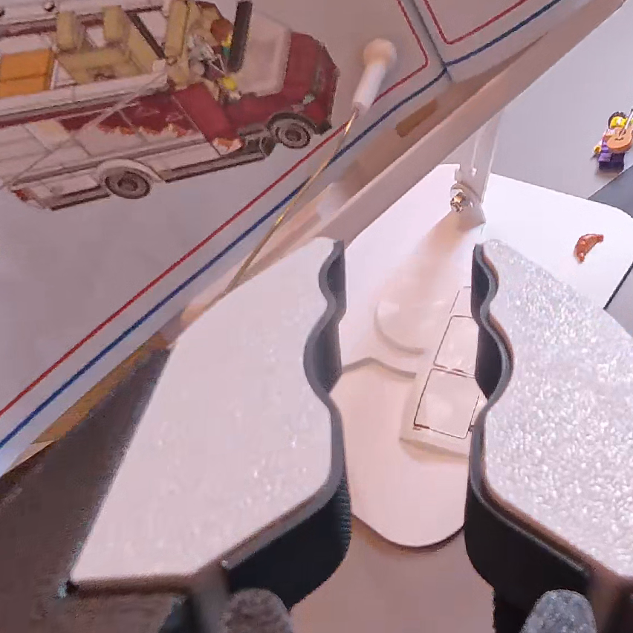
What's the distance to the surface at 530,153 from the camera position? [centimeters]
About 38.9 centimeters
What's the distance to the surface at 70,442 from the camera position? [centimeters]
About 8.5 centimeters
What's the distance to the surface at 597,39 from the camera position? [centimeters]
About 43.3 centimeters
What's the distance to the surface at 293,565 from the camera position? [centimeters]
About 7.3 centimeters
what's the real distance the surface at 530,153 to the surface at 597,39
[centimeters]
About 13.8 centimeters
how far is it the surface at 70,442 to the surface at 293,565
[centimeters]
About 3.4 centimeters
